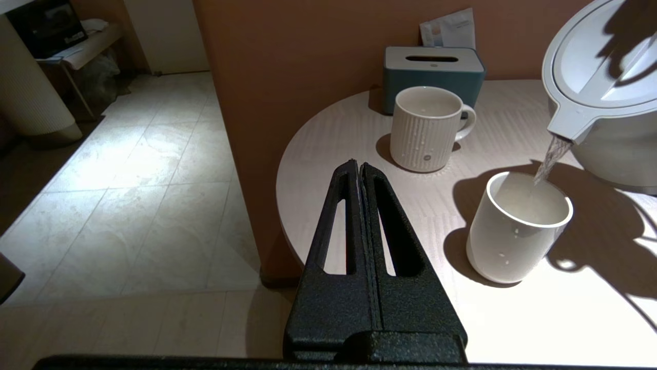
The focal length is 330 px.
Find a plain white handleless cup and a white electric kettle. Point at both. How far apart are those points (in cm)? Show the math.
Plain white handleless cup: at (519, 226), depth: about 28.6 cm
White electric kettle: at (605, 97), depth: about 26.1 cm
Difference across the image: about 12.0 cm
Depth difference = 28.6 - 26.1 = 2.5 cm
Distance = sqrt(difference across the image^2 + depth difference^2) = sqrt(12.0^2 + 2.5^2) = 12.3 cm
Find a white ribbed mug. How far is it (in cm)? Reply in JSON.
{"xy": [425, 128], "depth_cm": 43.8}
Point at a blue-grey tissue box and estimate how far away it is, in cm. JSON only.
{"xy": [434, 64], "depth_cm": 56.2}
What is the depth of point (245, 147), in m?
0.791
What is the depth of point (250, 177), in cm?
85.1
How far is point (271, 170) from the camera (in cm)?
84.0
